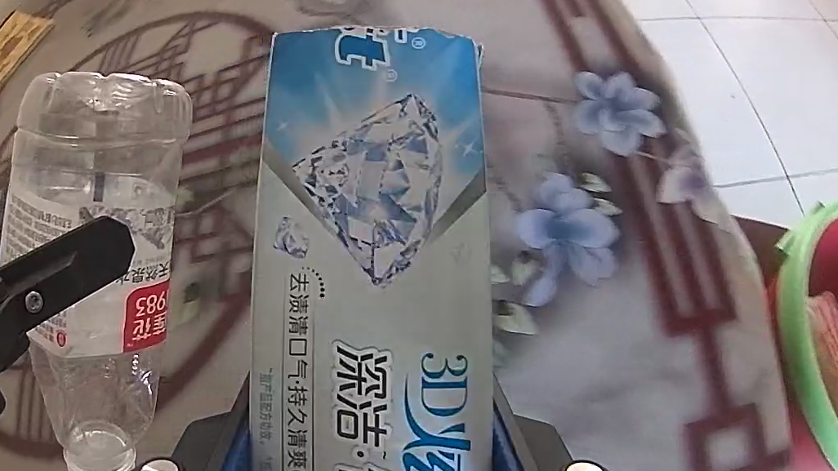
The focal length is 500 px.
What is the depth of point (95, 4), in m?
0.542
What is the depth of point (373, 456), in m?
0.091
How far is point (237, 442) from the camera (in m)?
0.089
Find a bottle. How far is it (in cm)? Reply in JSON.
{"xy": [97, 157], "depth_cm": 12.7}
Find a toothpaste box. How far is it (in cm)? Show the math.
Location: (372, 343)
Opposite edges: (252, 349), (491, 356)
Apparent span = sqrt((491 - 252)^2 + (356 - 349)^2) = 239 px
Real span ≈ 4.7 cm
Depth = focal length * real span / apparent span = 500 * 4.7 / 239 = 9.8 cm
